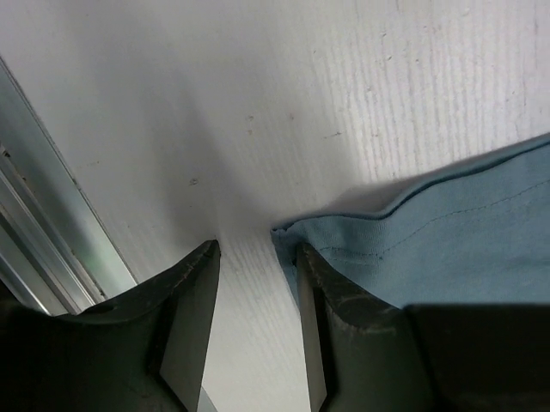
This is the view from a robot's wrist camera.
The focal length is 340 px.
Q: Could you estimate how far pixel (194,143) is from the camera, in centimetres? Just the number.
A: 13.2
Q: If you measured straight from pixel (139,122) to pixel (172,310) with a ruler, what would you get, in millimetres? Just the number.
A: 80
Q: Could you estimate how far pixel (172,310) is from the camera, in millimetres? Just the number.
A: 78
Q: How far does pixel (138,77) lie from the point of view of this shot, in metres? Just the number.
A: 0.121
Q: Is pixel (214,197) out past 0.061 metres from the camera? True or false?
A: True.
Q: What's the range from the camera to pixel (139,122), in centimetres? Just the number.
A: 12.8
